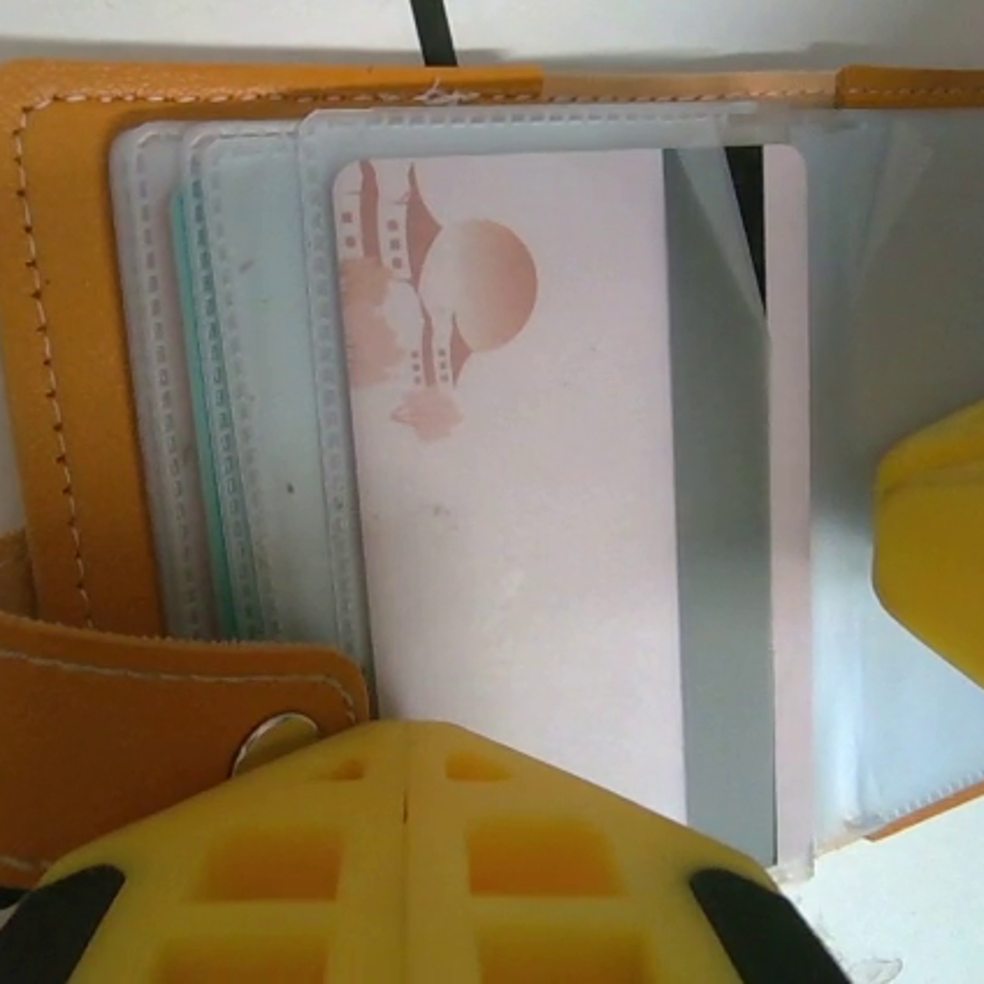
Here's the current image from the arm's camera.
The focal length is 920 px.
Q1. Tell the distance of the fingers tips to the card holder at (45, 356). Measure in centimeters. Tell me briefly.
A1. Estimated at 5.4 cm.

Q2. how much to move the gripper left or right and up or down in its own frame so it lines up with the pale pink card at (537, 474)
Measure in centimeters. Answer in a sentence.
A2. Shift 1.3 cm to the right and 2.6 cm up.

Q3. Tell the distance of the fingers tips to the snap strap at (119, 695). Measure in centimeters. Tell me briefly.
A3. Estimated at 3.6 cm.

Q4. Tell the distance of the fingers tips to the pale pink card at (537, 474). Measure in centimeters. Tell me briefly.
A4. Estimated at 3.3 cm.

